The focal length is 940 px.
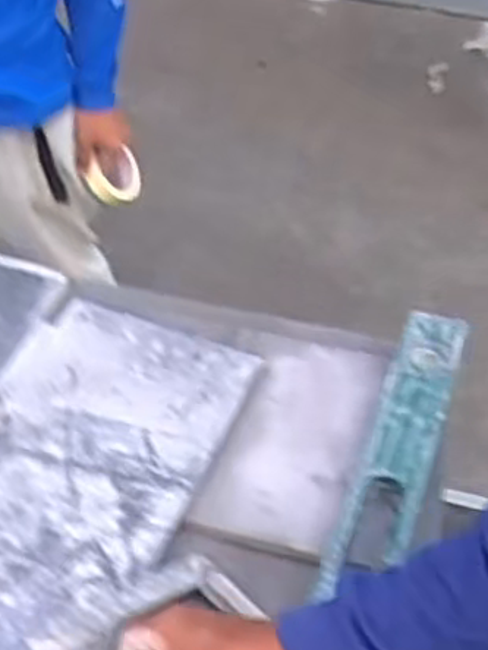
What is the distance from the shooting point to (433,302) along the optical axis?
89.07 inches

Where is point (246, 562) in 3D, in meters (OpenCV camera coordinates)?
(0.002, 0.211, 0.816)

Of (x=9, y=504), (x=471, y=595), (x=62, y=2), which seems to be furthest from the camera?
(x=62, y=2)

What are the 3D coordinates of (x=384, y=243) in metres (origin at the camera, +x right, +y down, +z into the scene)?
(0.327, -0.184, 2.287)

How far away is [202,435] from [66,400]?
137mm

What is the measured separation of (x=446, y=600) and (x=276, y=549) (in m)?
0.29

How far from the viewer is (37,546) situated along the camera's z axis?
0.78 m

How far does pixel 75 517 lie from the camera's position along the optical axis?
80.1cm

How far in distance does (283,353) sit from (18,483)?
0.992 feet

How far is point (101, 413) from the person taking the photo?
881mm

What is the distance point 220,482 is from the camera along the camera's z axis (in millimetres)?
852

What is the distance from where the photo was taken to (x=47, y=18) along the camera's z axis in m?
1.21

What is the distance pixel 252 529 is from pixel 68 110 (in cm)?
68.2

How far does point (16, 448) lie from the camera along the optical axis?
846mm

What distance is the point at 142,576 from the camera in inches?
29.71

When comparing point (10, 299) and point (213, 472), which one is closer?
point (213, 472)

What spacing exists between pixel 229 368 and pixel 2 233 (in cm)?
57.9

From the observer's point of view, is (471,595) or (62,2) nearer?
(471,595)

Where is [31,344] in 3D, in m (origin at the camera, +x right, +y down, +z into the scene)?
(-0.215, 0.021, 0.940)

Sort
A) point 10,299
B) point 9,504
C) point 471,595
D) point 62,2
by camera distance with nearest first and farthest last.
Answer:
point 471,595
point 9,504
point 10,299
point 62,2

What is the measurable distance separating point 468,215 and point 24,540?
1795mm

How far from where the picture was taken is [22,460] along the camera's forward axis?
0.84 meters
